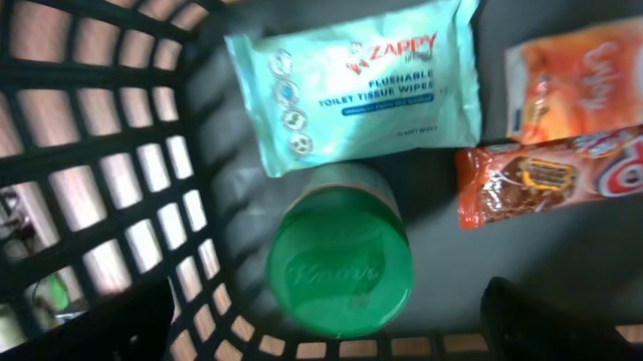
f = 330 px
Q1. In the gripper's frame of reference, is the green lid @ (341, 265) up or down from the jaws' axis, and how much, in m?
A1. The gripper should go 0.024 metres down.

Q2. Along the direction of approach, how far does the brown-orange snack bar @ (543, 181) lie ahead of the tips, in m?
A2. Roughly 0.099 metres ahead of the tips.

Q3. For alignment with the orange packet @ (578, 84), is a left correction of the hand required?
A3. No.

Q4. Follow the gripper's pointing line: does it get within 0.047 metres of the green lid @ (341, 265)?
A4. Yes.

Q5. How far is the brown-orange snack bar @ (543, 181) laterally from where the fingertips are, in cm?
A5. 12.8 centimetres to the right, approximately.

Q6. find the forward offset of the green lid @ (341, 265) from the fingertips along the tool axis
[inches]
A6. 1.6 inches ahead.

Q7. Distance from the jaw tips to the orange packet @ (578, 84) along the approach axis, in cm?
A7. Roughly 9.4 centimetres.

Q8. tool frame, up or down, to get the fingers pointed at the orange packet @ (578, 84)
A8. The gripper should go up.

